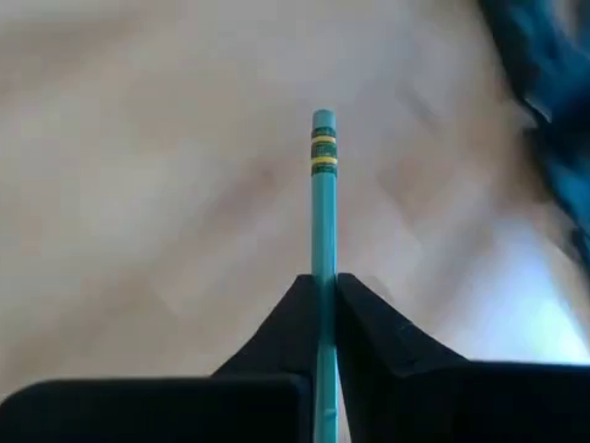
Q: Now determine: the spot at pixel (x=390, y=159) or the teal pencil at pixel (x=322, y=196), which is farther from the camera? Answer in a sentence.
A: In this photo, of the spot at pixel (x=390, y=159) and the teal pencil at pixel (x=322, y=196), the more distant one is the spot at pixel (x=390, y=159).
